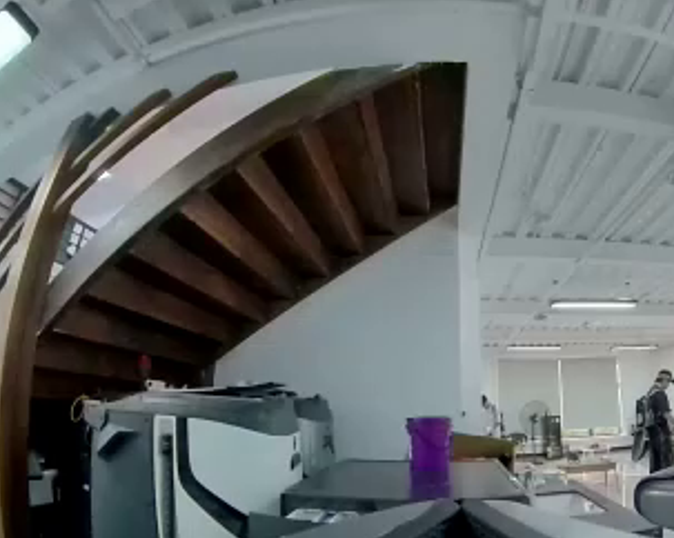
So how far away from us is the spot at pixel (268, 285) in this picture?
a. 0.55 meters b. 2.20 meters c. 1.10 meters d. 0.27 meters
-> b.
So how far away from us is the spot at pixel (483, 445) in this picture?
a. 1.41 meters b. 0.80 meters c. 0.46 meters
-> a.
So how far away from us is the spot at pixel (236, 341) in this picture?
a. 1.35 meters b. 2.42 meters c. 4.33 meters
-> b.
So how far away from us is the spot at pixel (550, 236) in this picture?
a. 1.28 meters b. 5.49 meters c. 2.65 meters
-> c.
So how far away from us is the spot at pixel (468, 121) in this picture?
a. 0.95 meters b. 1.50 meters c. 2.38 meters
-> b.
